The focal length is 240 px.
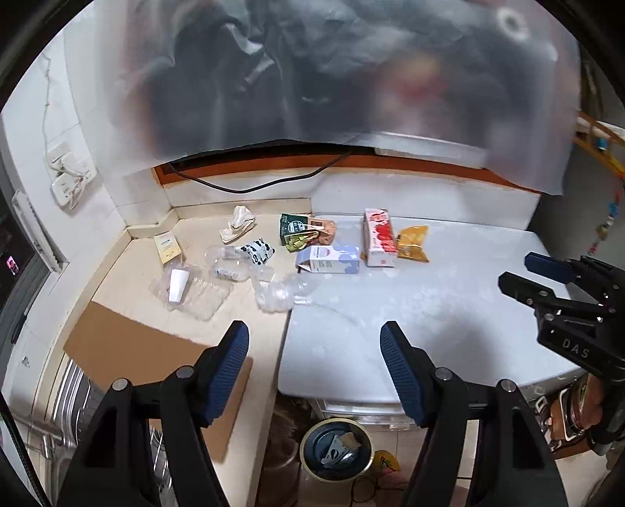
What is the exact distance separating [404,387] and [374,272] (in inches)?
13.75

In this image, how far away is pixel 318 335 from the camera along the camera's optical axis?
1.124 ft

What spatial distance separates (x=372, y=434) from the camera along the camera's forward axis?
30.90 inches

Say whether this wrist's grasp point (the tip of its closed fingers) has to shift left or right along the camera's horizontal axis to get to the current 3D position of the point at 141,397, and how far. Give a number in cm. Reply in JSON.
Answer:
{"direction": "left", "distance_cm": 6.0}

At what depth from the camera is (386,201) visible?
0.497 m

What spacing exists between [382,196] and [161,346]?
520mm

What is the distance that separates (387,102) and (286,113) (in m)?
0.170

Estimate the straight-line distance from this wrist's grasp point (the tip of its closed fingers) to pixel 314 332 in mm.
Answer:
226

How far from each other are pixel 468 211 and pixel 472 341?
0.316m

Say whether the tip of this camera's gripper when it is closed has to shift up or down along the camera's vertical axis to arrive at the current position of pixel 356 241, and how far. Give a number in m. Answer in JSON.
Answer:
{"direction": "up", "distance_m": 0.079}

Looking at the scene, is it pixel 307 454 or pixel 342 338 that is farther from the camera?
pixel 307 454

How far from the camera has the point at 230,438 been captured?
0.237 meters

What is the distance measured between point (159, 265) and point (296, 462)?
0.718m

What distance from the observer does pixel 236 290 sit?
412 millimetres

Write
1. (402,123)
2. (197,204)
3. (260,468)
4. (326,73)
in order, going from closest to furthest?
(260,468) → (326,73) → (402,123) → (197,204)

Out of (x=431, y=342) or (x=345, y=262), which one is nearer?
(x=431, y=342)

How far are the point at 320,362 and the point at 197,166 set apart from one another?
19.53 inches

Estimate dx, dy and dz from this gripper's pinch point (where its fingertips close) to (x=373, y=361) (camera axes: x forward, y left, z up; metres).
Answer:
(0.175, -0.086, -0.100)

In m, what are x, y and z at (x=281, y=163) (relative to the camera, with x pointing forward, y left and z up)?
(0.464, 0.062, 0.208)

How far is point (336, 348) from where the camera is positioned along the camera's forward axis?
325 millimetres

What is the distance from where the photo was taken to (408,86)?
0.287 m

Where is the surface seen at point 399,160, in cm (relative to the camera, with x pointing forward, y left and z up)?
(42.0, -17.1, 20.3)

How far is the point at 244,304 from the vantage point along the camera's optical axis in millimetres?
390

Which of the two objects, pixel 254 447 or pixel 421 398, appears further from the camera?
pixel 254 447

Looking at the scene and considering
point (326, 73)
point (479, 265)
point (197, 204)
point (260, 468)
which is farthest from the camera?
point (197, 204)

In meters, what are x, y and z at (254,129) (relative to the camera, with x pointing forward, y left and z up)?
(0.364, 0.099, 0.235)

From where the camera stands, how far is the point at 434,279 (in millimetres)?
391
